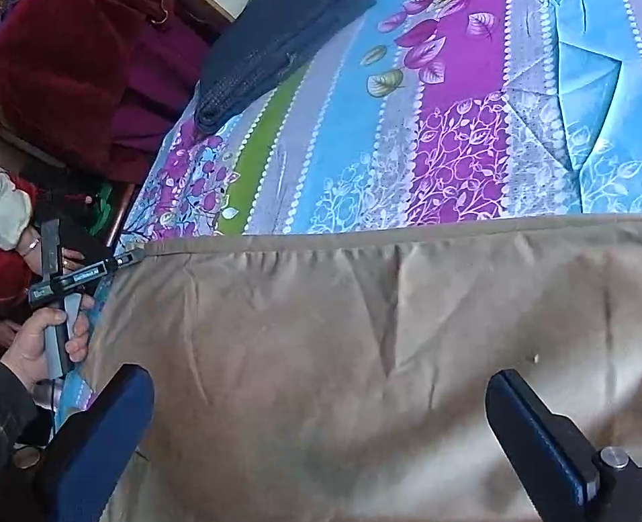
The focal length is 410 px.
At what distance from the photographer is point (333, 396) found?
259 mm

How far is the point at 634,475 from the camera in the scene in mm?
58

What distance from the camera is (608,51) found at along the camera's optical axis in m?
0.215

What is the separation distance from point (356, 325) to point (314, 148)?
181 mm

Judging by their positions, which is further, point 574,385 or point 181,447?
point 181,447

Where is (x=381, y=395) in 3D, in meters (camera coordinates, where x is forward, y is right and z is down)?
(0.237, 0.036, 0.080)

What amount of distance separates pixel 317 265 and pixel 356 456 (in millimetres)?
145

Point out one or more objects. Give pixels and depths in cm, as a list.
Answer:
- beige pants (457, 411): 20.4 cm

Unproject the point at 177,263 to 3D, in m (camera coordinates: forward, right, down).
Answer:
(0.444, -0.159, 0.003)

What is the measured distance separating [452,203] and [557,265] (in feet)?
0.276

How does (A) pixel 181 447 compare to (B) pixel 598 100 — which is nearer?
(B) pixel 598 100

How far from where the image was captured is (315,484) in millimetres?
236

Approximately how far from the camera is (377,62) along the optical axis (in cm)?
37.0

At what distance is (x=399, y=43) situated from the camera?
36.2cm

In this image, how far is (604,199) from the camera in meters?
0.193

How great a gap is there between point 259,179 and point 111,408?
0.340 m

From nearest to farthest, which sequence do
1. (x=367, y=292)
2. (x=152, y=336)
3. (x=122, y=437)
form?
(x=122, y=437), (x=367, y=292), (x=152, y=336)

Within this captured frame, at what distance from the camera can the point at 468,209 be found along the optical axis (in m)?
0.252
